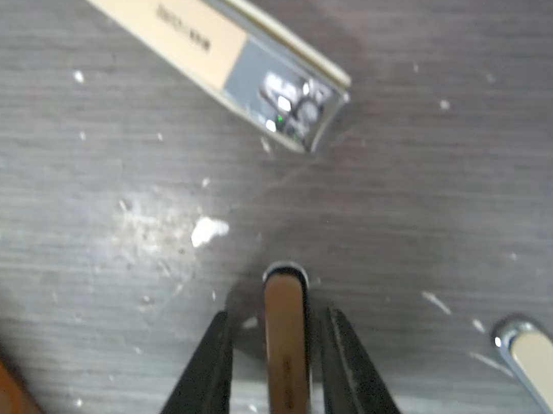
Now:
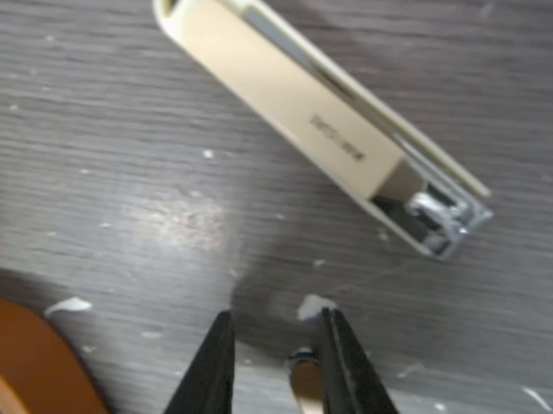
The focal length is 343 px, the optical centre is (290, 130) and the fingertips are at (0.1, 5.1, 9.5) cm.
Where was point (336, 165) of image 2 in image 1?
[187, 59]
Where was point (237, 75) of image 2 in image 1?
out of view
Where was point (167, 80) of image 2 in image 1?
[27, 0]
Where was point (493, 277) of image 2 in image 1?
[376, 178]
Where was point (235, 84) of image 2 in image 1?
out of view
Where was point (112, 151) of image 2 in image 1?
out of view
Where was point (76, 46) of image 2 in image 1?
out of view
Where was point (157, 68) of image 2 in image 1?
out of view
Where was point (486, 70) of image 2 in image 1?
out of view
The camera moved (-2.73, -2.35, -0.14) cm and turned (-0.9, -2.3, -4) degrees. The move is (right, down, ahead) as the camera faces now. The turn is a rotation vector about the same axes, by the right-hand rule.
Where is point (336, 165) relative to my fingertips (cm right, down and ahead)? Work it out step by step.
Same point in image 1: (187, 59)
Lens distortion: small
With the camera's turn undone = (187, 59) rotated by (0.9, 2.3, 4) degrees = (207, 48)
Disparity in x = 207 - 336 = -129 px
Pixels from centre = 207 - 290 = -83 px
Depth = (focal length * move right - pixels from centre * move ahead) / disparity = (343 * (-2.73) - (-83) * (-0.14)) / (-129) = (-936.39 - 11.62) / (-129) = -948.01 / (-129) = 7.3 cm
Right of the camera = (x - centre x) * depth / focal length = (336 - 290) * 7.3 / 343 = 1.0 cm
Down from the camera = (y - centre y) * depth / focal length = (165 - 130) * 7.3 / 343 = 0.7 cm
From the fingertips = (right, down, depth) - fingertips = (1.0, 0.7, 7.3) - (0.1, 5.1, 9.5) = (0.9, -4.4, -2.2) cm
Between the fingers? no
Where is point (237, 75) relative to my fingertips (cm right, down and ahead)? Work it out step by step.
Same point in image 1: out of view, so can't triangulate
Estimated depth ≈ 7.5 cm
Right of the camera = (x - centre x) * depth / focal length = (237 - 290) * 7.5 / 343 = -1.2 cm
Down from the camera = (y - centre y) * depth / focal length = (75 - 130) * 7.5 / 343 = -1.2 cm
From the fingertips = (right, down, depth) - fingertips = (-1.2, -1.2, 7.5) - (0.1, 5.1, 9.5) = (-1.3, -6.3, -2.0) cm
Between the fingers? no
